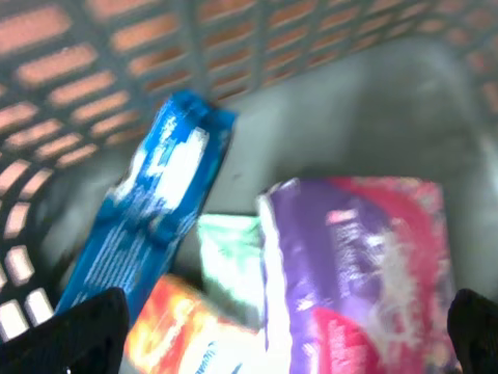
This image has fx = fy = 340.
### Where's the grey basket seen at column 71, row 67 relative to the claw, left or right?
left

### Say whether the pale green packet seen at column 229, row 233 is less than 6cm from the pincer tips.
Nope

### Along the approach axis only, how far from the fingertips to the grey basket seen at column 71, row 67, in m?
0.071

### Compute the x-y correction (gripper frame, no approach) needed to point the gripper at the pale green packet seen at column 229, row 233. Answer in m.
left by 0.040, then down by 0.061

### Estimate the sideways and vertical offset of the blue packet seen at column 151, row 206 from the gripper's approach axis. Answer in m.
left by 0.089, then down by 0.037

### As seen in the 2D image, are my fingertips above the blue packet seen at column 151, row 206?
Nope

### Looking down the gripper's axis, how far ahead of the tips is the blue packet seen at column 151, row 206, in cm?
12.5

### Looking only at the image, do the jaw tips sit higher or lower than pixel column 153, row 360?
Higher

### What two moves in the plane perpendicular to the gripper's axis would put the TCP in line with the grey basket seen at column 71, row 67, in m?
left by 0.086, then up by 0.057

